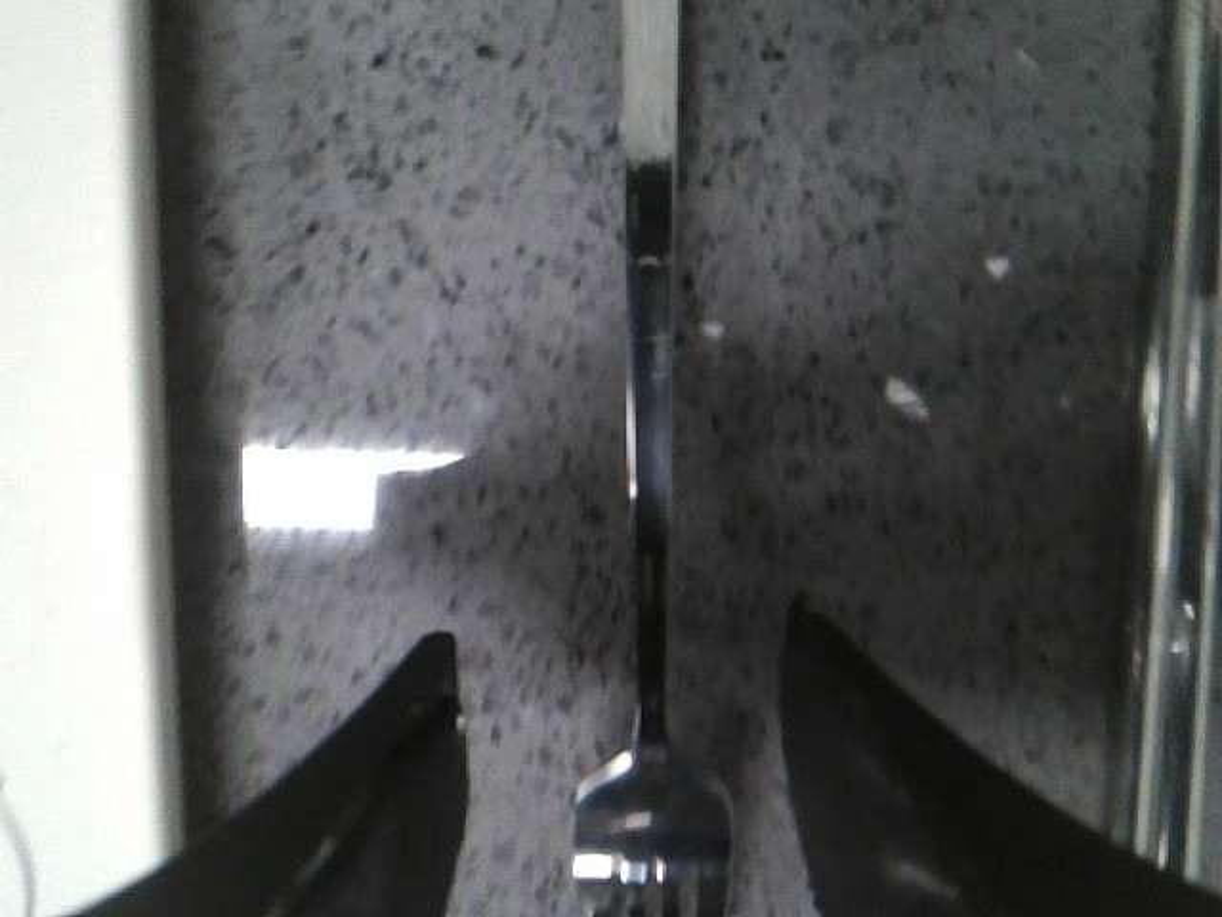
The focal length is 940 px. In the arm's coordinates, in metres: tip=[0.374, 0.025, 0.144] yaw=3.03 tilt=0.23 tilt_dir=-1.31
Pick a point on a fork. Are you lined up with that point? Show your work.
Fork: at (650, 575)
Where the gripper would land: (643, 613)
Offset right in the picture ≈ 0.001 m
Offset up in the picture ≈ 0.006 m
Picture right, in the arm's axes = (cos(yaw), sin(yaw)) = (cos(3.03), sin(3.03)) = (-0.994, 0.111)
Picture up, in the arm's axes = (-sin(yaw), cos(yaw)) = (-0.111, -0.994)
Move = offset right * picture right + offset up * picture up = 0.001 * (-0.994, 0.111) + 0.006 * (-0.111, -0.994) = (-0.002, -0.006) m
New position = tip + move = (0.374, 0.025) + (-0.002, -0.006) = (0.372, 0.019) m
Length of the move = sqrt((-0.002)^2 + (-0.006)^2) = 0.006 m
Lined up (within 0.02 m)? 0.006 < 0.02, so yes
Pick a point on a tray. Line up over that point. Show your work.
Tray: at (67, 383)
Where the gripper would land: (643, 613)
Offset right in the picture ≈ -0.089 m
Offset up in the picture ≈ 0.037 m
Picture right, in the arm's axes = (cos(yaw), sin(yaw)) = (cos(3.03), sin(3.03)) = (-0.994, 0.111)
Picture up, in the arm's axes = (-sin(yaw), cos(yaw)) = (-0.111, -0.994)
Move = offset right * picture right + offset up * picture up = -0.089 * (-0.994, 0.111) + 0.037 * (-0.111, -0.994) = (0.084, -0.047) m
New position = tip + move = (0.374, 0.025) + (0.084, -0.047) = (0.458, -0.022) m
Length of the move = sqrt(0.084^2 + (-0.047)^2) = 0.096 m
Lined up before moving (within 0.02 m)? 0.096 >= 0.02, so no
